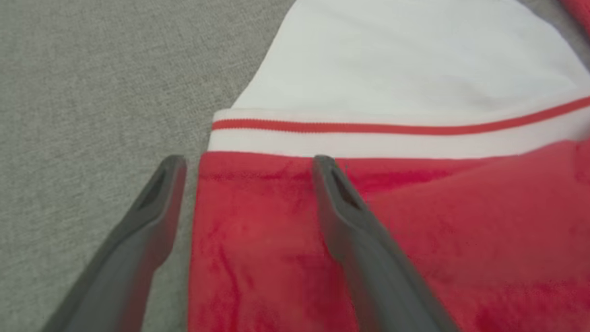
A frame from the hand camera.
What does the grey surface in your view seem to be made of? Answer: It seems to be made of woven fabric.
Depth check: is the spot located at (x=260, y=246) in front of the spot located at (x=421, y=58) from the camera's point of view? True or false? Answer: true
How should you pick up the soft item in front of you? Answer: Pinch a fold gently and lift slowly.
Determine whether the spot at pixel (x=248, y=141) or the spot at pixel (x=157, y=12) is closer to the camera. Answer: the spot at pixel (x=248, y=141)
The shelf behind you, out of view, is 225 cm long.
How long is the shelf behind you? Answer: The shelf behind me is 225 cm long.
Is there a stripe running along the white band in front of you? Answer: Yes, a thin stripe runs along the white band.
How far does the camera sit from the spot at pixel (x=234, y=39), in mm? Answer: 145 millimeters
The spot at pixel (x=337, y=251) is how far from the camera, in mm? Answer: 86 millimeters
